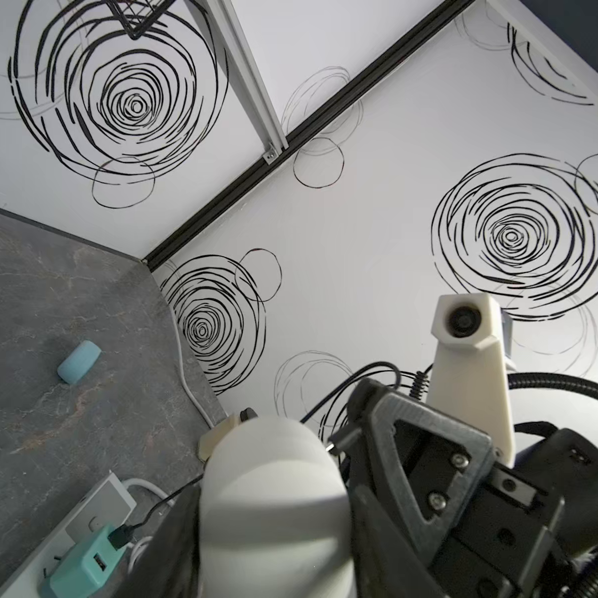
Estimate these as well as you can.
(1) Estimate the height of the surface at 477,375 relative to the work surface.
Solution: approximately 37.0 cm
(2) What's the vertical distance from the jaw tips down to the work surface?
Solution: approximately 28.0 cm
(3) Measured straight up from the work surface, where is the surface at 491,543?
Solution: approximately 32.0 cm
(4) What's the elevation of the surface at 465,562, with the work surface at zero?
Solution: approximately 30.6 cm
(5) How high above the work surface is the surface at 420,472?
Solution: approximately 31.1 cm
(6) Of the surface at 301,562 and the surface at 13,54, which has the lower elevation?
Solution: the surface at 13,54
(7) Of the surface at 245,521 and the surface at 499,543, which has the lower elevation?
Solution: the surface at 245,521
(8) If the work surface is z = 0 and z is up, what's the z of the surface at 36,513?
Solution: approximately 0.0 cm
